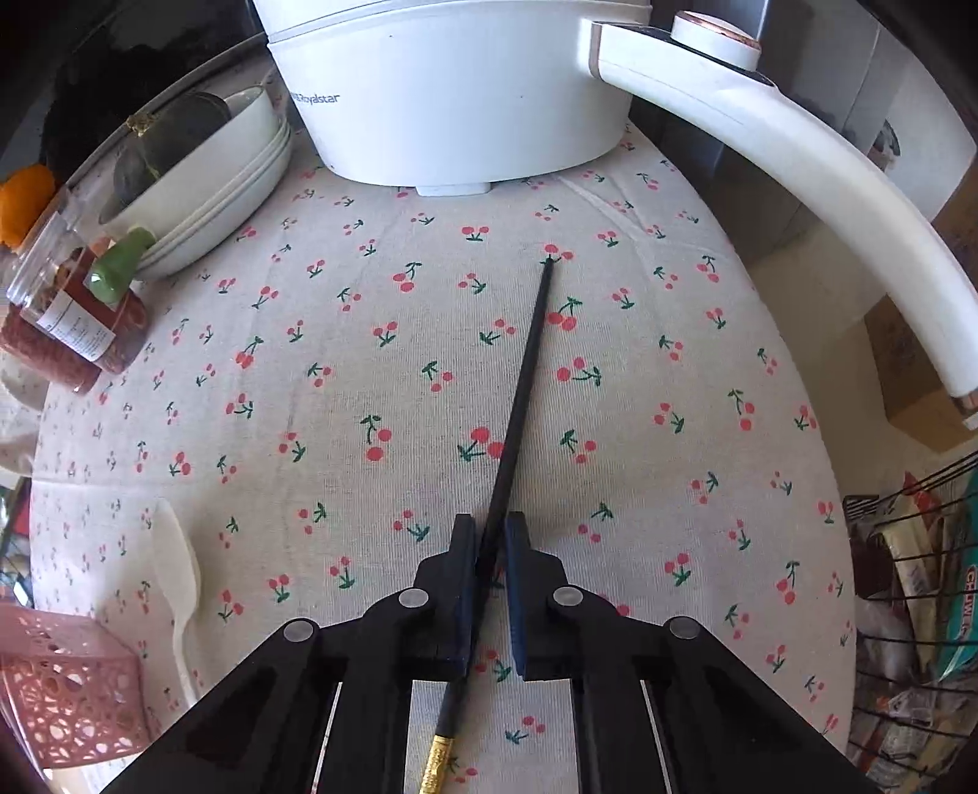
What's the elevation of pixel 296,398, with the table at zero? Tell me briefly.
It's 0.000 metres up.
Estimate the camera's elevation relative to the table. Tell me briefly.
It's 0.130 metres up.
